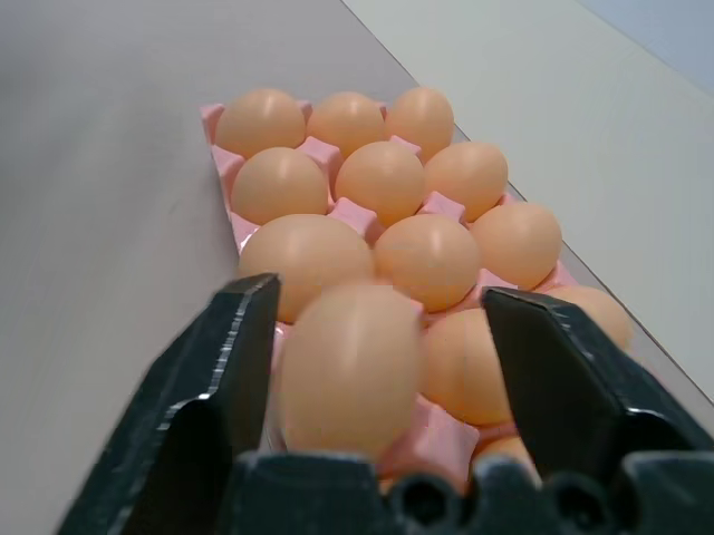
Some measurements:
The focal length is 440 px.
1. the depth at the egg at 351,369? Use cm. Leave out the unit.
9.5
2. the depth at the spot at 511,323? Use cm. Leave out the unit.
8.8
3. the depth at the spot at 384,350? Use cm. Leave out the unit.
10.2
4. the depth at the spot at 566,333? Use cm. Leave out the unit.
7.0
5. the depth at the spot at 279,231? Use cm. Leave out the unit.
14.1
6. the depth at the spot at 321,165? Use cm. Leave out the unit.
20.0
7. farther from camera: the spot at 269,253 or the spot at 334,149?
spot at 334,149
8. How far is the spot at 279,231 away from the egg at 351,369? Use cm. Leave out the unit.
6.1
